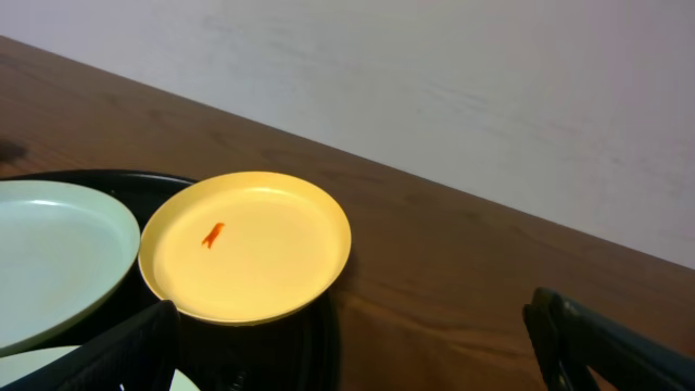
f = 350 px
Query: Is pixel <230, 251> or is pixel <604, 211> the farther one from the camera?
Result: It would be pixel <604, 211>.
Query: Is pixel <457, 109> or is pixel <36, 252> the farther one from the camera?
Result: It would be pixel <457, 109>.
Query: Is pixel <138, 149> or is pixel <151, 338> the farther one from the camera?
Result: It would be pixel <138, 149>.
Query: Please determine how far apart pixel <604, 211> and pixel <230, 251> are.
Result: Close to 57.5 centimetres.
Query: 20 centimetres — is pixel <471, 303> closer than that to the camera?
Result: No.
